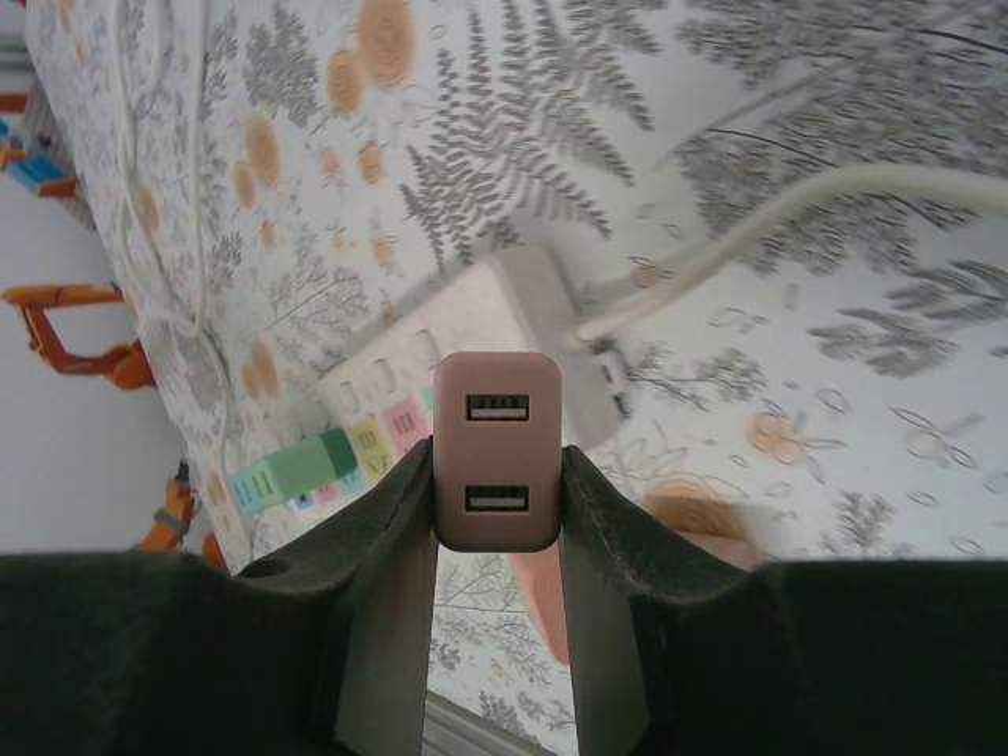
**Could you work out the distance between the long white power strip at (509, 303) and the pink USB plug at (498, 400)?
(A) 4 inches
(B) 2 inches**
(A) 4 inches

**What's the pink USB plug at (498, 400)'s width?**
1 inch.

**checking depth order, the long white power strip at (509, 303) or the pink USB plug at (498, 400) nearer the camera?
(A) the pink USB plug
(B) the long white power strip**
(A) the pink USB plug

